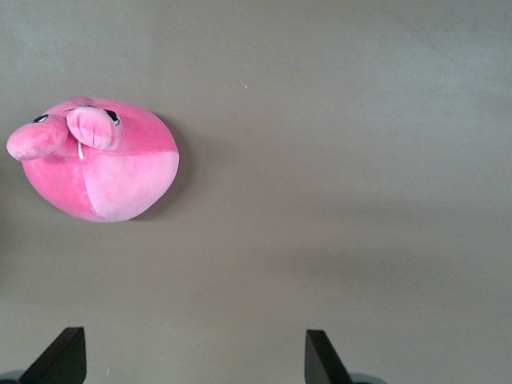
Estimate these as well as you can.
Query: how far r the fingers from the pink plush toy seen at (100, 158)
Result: 28.8 centimetres
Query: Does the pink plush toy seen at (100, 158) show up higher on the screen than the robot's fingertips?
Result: yes
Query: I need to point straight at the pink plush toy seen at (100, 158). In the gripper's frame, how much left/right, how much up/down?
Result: left by 12.0 centimetres and up by 7.9 centimetres
